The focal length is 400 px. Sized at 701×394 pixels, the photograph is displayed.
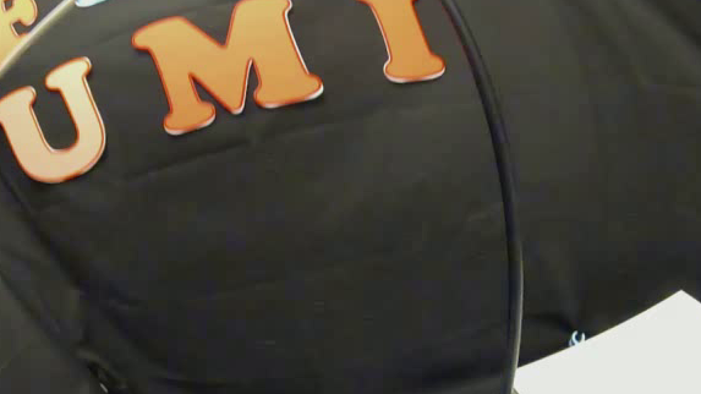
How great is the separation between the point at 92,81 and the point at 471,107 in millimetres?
923

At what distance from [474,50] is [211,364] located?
3.135 feet

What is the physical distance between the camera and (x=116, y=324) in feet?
2.70

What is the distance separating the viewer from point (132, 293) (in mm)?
799

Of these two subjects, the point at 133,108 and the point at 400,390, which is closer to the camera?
the point at 133,108

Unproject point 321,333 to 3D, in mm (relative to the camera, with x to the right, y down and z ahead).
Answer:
(-62, 376, 906)

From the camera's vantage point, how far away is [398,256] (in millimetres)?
917

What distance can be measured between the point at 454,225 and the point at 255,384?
0.70 m

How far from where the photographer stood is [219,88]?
0.81 metres

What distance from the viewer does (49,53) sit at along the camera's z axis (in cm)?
70.6

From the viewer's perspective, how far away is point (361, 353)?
0.93 meters

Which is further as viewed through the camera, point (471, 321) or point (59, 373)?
point (471, 321)

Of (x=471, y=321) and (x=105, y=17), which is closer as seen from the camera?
(x=105, y=17)

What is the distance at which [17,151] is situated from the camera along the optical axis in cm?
69.0

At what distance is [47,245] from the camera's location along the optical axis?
2.511 ft

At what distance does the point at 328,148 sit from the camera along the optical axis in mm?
870

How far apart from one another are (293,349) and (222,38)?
87.6 cm

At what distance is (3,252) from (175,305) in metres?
0.49

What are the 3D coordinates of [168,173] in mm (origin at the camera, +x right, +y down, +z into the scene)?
(-391, -72, 794)

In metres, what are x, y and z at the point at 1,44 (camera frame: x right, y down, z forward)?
(-0.814, -0.538, 0.646)

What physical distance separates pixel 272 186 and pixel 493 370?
87.6 centimetres
